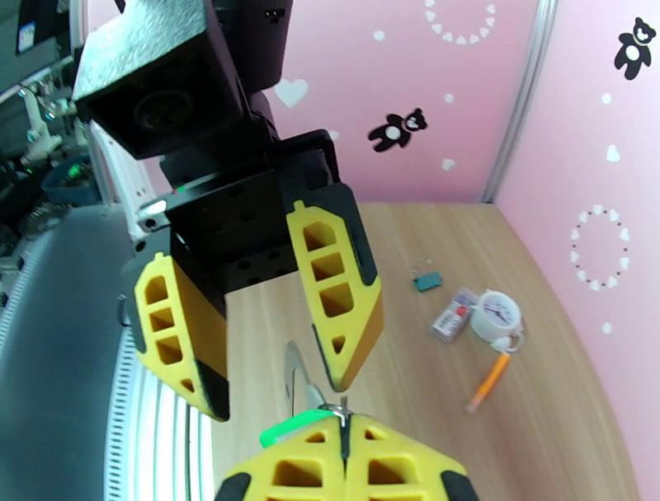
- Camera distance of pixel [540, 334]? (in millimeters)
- 583 millimeters
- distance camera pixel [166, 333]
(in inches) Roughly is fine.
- 4 inches
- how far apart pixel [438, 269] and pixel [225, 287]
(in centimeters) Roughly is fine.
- 57 centimeters
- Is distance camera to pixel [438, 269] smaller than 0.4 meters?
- no
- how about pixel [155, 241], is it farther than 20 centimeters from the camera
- no
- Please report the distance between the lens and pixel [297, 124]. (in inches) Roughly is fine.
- 29 inches
